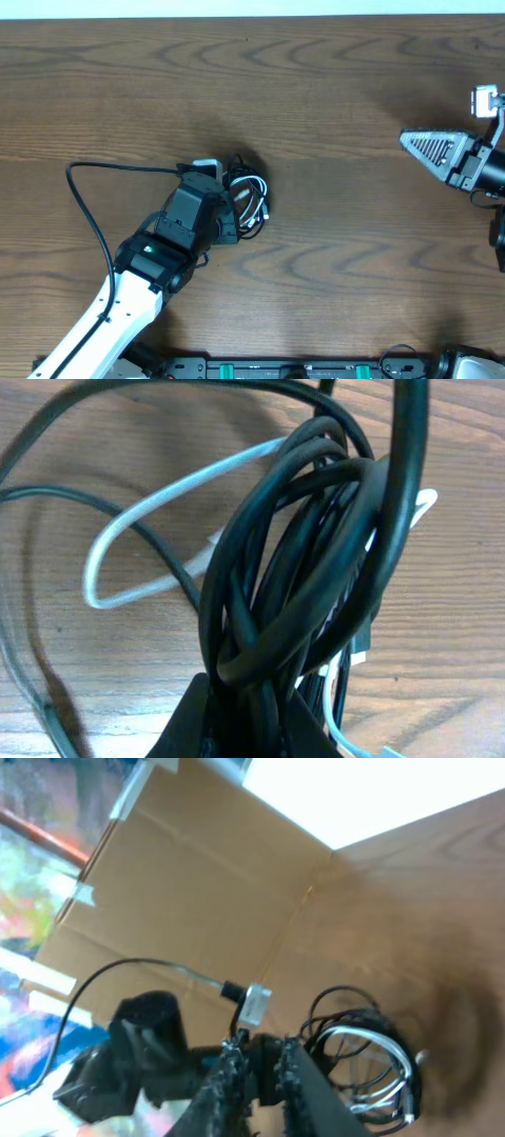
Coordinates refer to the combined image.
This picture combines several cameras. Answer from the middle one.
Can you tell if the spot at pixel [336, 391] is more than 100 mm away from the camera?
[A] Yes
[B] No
A
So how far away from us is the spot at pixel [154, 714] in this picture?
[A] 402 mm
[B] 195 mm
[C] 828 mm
B
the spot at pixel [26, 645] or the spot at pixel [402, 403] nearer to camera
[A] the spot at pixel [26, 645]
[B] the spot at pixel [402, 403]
B
